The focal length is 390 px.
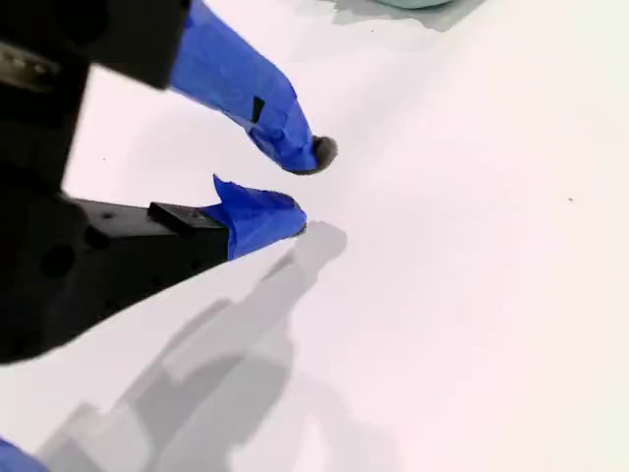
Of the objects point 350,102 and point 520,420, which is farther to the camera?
point 350,102

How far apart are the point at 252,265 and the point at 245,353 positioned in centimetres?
3.5

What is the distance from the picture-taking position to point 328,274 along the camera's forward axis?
142 mm

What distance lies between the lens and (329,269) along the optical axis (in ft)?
0.467

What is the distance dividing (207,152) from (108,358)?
10.3 cm

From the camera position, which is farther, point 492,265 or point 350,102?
point 350,102

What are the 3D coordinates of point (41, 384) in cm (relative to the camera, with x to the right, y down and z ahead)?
(-11.5, 6.0, 15.9)

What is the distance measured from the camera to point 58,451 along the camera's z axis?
0.468ft

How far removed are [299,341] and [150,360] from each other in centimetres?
6.1

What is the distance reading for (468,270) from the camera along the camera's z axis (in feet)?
0.415

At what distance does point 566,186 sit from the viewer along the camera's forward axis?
5.06 inches

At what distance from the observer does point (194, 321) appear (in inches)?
5.92

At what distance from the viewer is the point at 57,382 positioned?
0.157 metres

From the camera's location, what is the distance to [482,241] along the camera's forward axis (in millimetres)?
130

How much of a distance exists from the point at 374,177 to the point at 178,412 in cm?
11.3

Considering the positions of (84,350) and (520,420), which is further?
(84,350)

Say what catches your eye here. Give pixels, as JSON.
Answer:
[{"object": "tshirt", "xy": [418, 3]}]

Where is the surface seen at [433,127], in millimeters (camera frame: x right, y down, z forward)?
(48, -47, 158)
